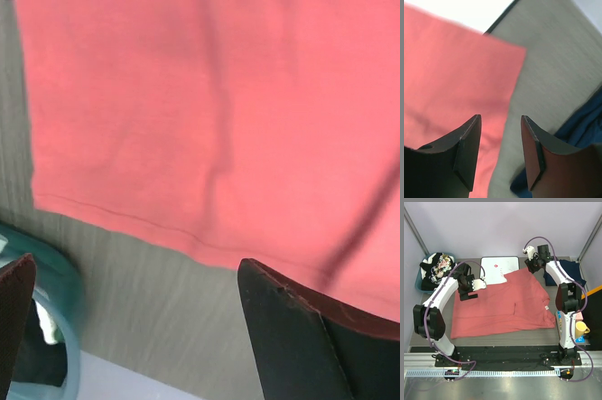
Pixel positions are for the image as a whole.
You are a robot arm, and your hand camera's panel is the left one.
Quick one: fingertip distance to the teal basket seen at <64, 293>?
Around 202 millimetres

